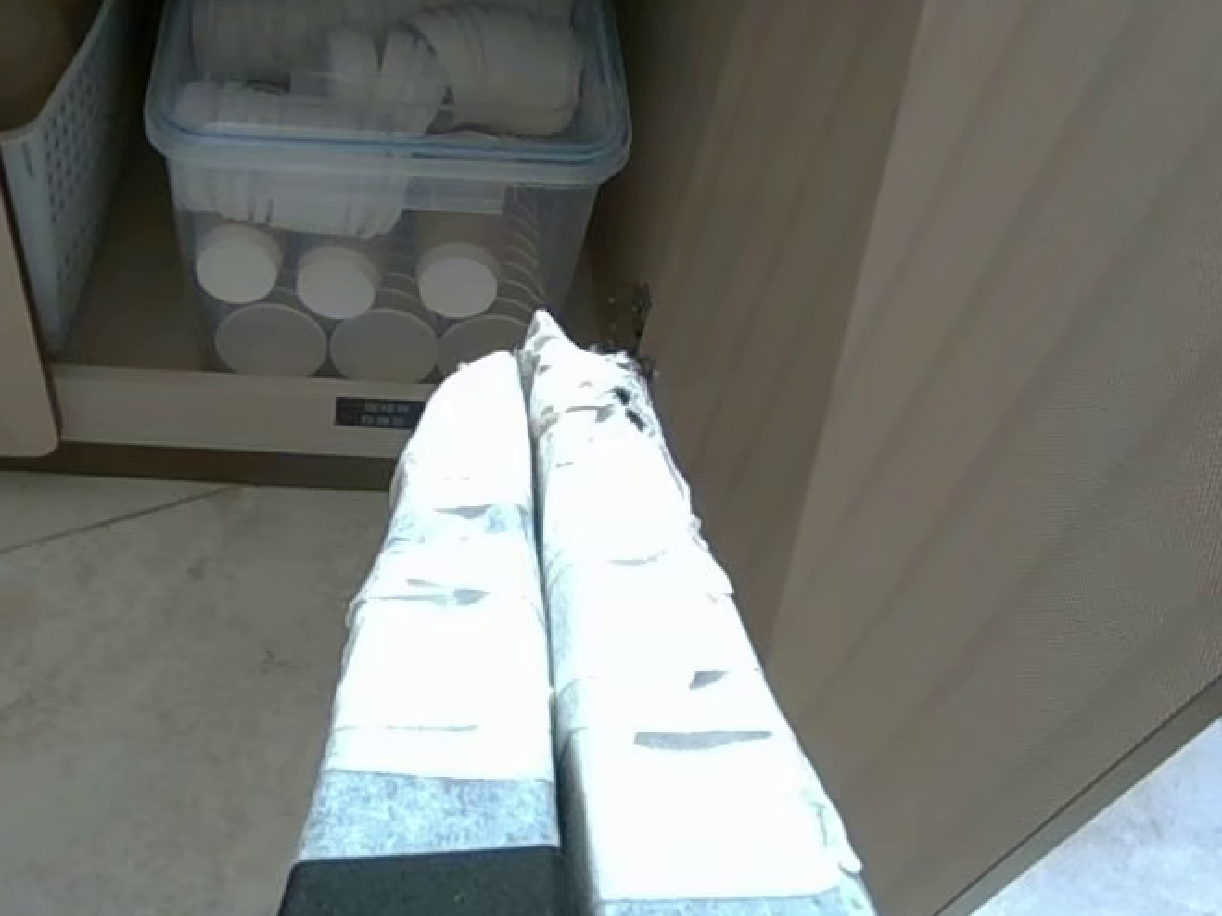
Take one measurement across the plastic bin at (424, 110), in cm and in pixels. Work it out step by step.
Physical span ≈ 30.2 cm
Edges: (147, 95), (627, 121)
Span in the image = √((627 − 147)² + (121 − 95)²) = 481 px
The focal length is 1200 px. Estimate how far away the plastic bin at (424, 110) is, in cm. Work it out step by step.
Depth = focal length × physical span / span in the image = 1200 × 30.2 / 481 = 75.3 cm
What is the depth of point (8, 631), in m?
0.841
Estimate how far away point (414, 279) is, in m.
0.828
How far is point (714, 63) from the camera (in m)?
0.668
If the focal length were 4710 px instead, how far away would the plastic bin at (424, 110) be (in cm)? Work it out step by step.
Depth = focal length × physical span / span in the image = 4710 × 30.2 / 481 = 295.7 cm
